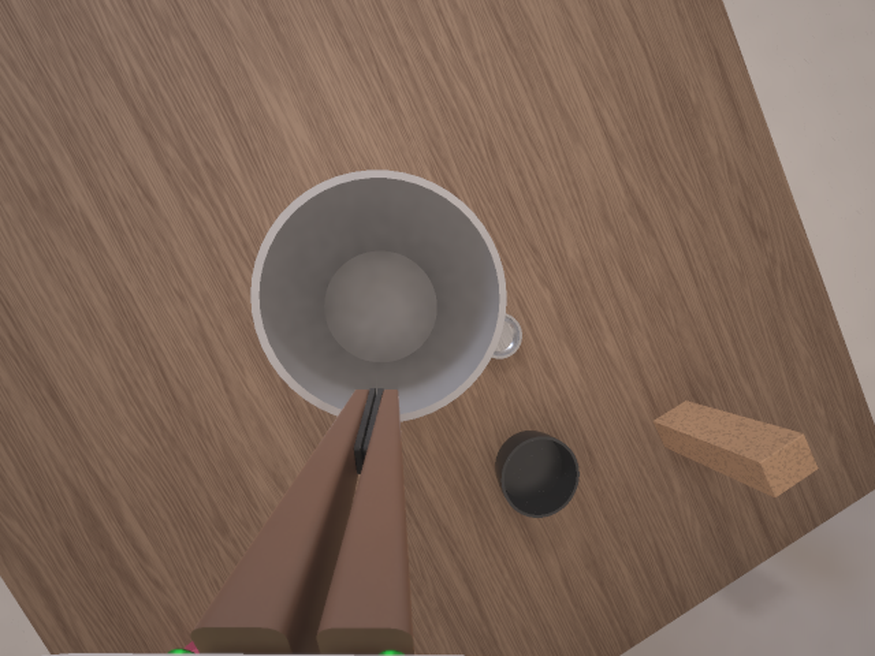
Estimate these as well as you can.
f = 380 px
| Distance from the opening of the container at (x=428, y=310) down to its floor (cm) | 21.4 |
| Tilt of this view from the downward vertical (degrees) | 9 |
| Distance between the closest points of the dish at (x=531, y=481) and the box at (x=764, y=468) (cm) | 12.2 |
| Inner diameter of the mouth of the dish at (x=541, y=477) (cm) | 8.4 |
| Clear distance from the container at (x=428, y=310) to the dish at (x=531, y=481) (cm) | 14.2 |
